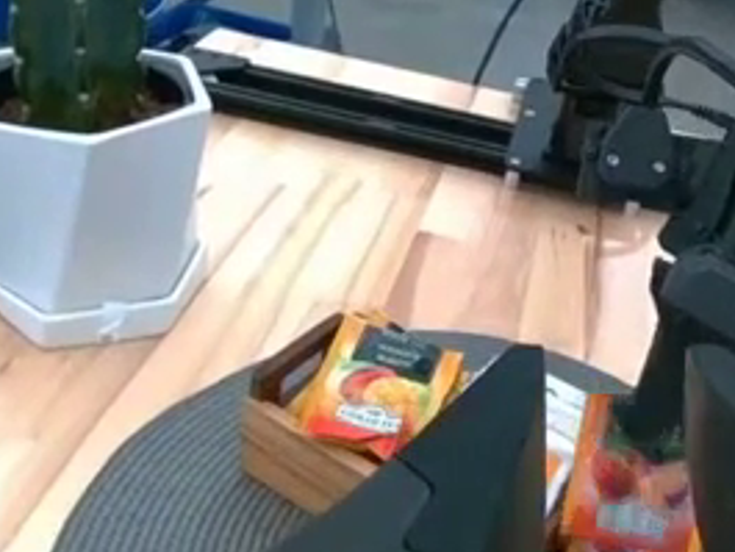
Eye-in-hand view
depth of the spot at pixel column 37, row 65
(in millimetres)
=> 498
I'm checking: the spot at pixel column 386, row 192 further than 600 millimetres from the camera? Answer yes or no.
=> yes
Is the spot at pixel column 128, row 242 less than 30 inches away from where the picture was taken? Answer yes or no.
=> yes
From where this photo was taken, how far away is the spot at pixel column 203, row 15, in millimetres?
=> 2816
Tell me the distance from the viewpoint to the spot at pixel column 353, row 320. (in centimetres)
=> 48.6
